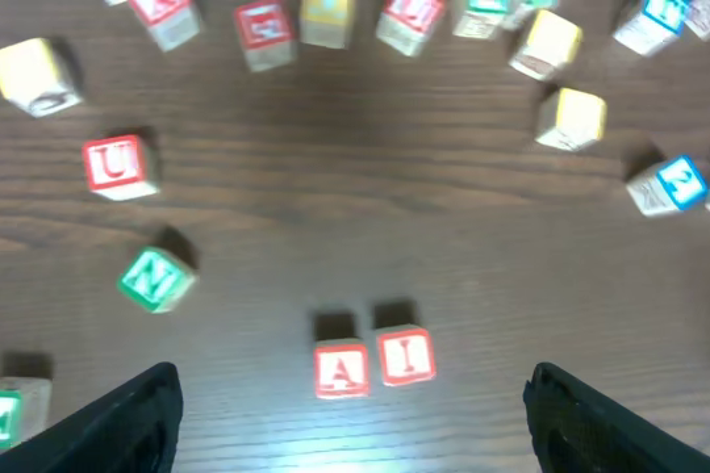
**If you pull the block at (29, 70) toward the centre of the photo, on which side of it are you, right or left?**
right

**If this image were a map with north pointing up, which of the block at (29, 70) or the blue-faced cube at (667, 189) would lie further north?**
the block

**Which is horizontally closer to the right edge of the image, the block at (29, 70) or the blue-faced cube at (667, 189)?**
the blue-faced cube

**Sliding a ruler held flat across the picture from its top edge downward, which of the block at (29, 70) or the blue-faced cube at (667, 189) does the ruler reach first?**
the block

